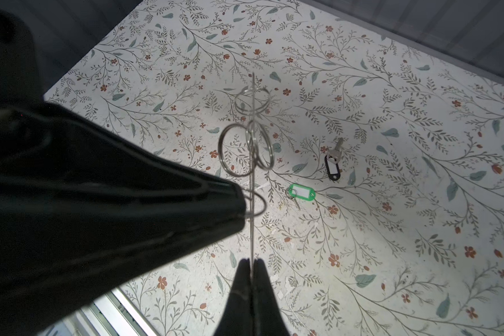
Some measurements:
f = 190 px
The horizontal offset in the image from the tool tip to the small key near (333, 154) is 157 millimeters to the right.
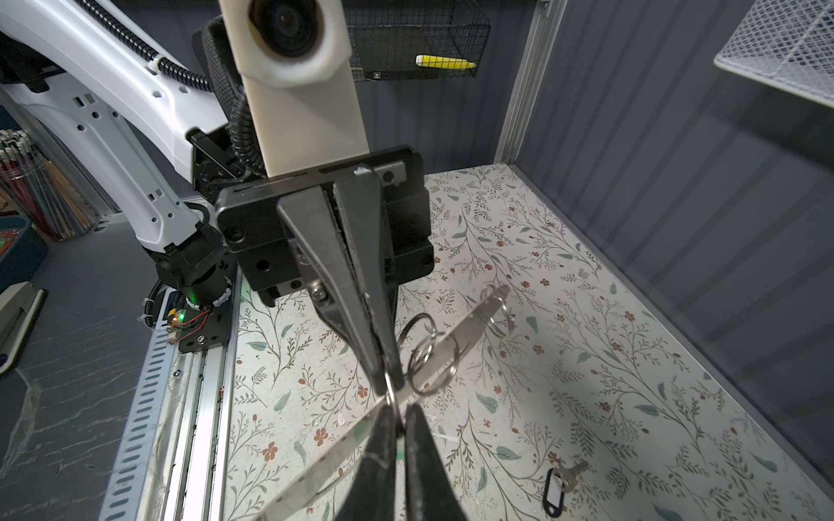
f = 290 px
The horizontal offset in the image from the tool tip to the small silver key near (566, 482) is 206 millimeters to the right.
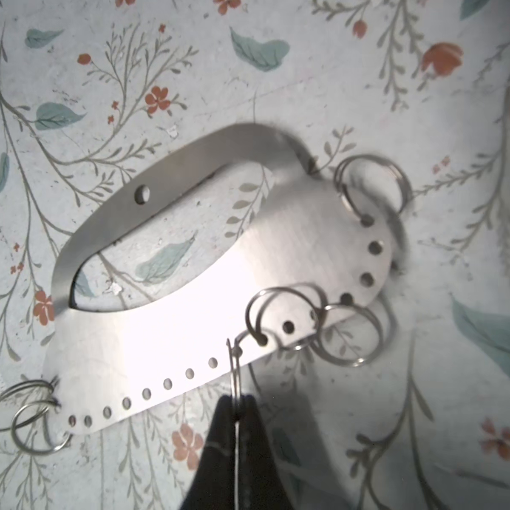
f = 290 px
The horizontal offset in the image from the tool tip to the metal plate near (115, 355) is 51 millimeters to the left.
